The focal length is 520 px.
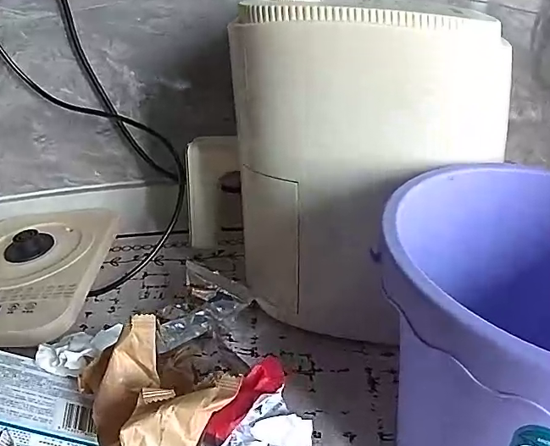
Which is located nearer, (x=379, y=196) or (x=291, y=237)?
(x=379, y=196)

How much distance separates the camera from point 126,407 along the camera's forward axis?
282 mm

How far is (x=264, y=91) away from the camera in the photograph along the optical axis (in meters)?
0.34

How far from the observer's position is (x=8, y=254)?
0.50 m

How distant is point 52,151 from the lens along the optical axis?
56.3 centimetres

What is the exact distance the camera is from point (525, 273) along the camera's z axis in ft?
1.06

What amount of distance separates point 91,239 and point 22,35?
0.24 m

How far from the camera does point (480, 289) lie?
0.33 m

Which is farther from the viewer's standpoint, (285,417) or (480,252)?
(480,252)

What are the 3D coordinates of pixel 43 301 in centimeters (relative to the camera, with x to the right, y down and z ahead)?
(-20.1, 6.4, 42.1)

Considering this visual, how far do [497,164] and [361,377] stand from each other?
0.608 feet

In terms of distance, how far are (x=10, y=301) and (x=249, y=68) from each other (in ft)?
0.96

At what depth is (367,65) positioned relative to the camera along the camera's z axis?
308 millimetres

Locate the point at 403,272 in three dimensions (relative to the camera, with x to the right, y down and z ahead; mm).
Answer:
(53, 18, 210)

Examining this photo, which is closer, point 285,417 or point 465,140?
point 285,417

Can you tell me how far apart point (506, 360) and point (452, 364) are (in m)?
0.03

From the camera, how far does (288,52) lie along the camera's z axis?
31.7cm
